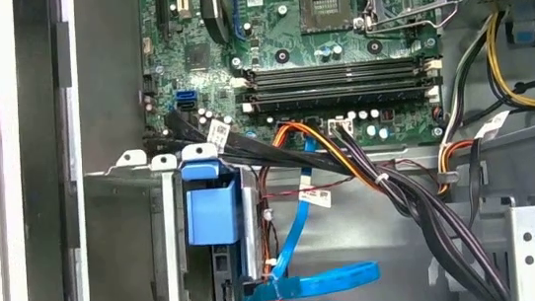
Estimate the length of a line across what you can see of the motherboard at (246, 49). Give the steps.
True size ≈ 24.4 cm
Edges: (142, 49), (438, 49)
Size in pixels = 438 − 142 = 296 px
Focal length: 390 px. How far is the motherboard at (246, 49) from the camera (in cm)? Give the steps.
Distance from the camera = focal length × true size / size in pixels = 390 × 24.4 / 296 = 32.1 cm
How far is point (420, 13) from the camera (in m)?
0.306
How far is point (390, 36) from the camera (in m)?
0.315
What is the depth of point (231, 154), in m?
0.264
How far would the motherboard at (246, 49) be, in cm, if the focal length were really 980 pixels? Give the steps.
Distance from the camera = focal length × true size / size in pixels = 980 × 24.4 / 296 = 80.8 cm
